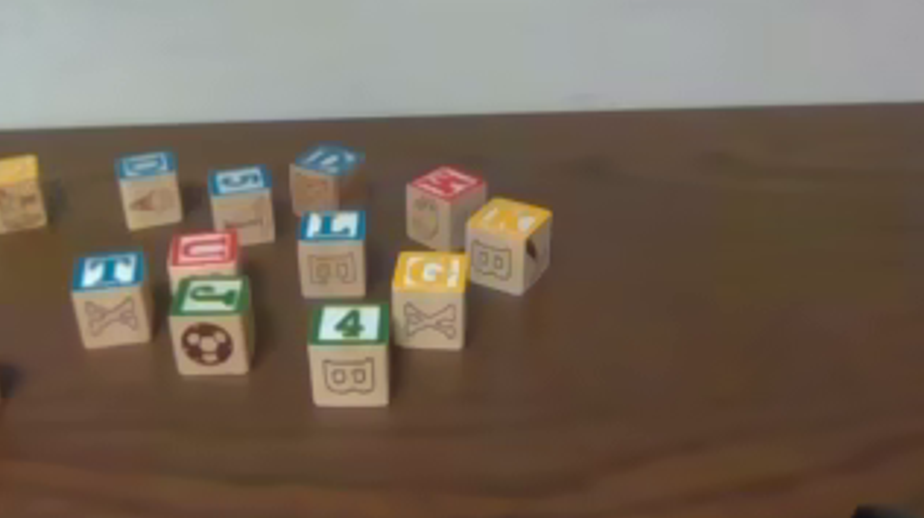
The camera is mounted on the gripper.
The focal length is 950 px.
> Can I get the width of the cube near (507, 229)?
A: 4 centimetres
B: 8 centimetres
A
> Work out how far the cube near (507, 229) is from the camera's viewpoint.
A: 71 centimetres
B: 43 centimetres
B
